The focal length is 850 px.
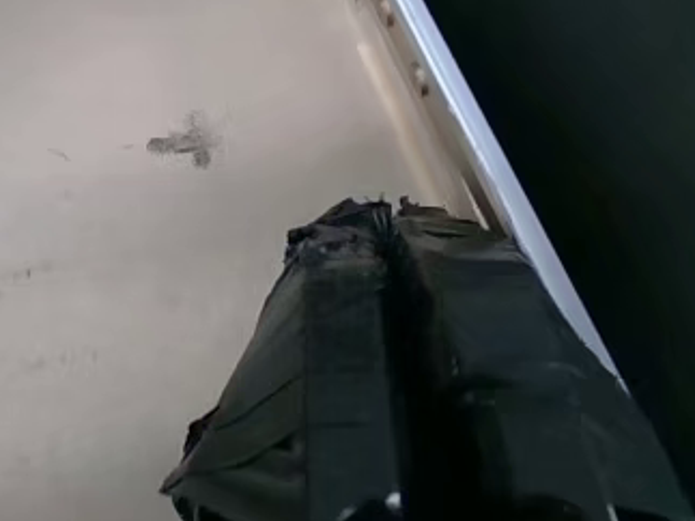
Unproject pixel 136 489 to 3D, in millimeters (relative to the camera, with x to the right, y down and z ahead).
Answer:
(-24, 26, 100)

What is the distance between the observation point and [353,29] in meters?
0.116

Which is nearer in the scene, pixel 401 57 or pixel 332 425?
pixel 332 425

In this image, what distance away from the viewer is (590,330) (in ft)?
0.299

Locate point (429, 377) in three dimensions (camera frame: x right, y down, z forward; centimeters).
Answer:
(0.6, 0.9, 6.8)

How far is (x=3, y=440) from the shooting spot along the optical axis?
10.1cm

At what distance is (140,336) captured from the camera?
10.4 centimetres

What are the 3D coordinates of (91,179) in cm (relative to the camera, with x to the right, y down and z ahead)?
(-3.4, -1.1, 11.0)

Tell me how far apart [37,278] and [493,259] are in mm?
59

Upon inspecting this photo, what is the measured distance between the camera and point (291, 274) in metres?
0.088

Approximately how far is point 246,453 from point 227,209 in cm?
5.1

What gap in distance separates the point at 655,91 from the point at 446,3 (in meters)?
0.026

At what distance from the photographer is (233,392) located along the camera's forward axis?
0.227ft

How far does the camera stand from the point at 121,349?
0.341 ft

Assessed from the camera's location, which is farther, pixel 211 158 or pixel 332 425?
pixel 211 158

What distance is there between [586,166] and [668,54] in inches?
0.72

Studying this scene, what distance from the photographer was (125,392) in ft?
0.337

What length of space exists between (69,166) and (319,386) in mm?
62

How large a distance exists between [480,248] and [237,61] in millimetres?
48

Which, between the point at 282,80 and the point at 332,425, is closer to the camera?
the point at 332,425

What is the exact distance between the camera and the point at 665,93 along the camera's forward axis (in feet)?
0.325
